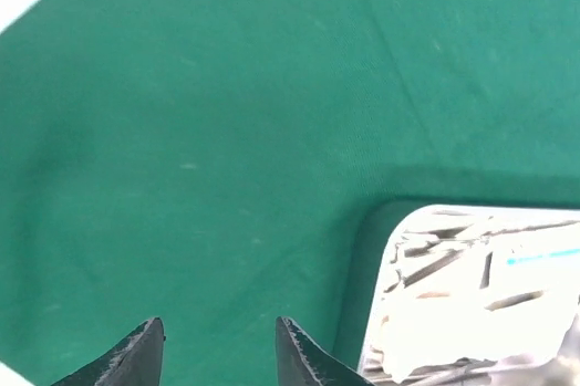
Figure out the distance from the fingertips to the dark green matte fabric drape.
1. 12.2 cm
2. 52.7 cm
3. 25.4 cm
Answer: 1. 12.2 cm
